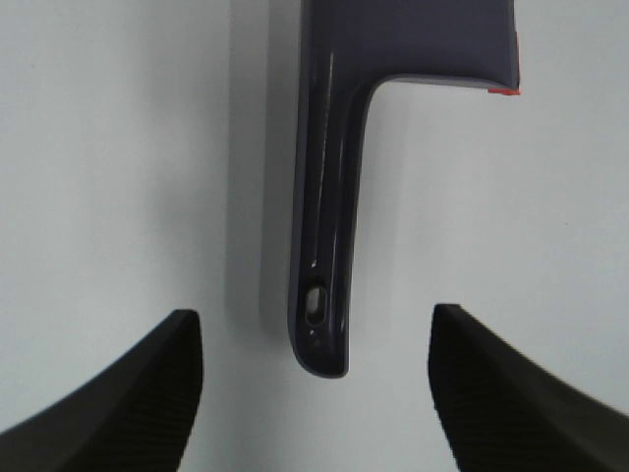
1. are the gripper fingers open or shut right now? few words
open, with a wide gap
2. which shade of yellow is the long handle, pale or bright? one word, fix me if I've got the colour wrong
Dark
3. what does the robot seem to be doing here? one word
Grasping
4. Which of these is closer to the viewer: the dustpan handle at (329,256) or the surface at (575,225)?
dustpan handle at (329,256)
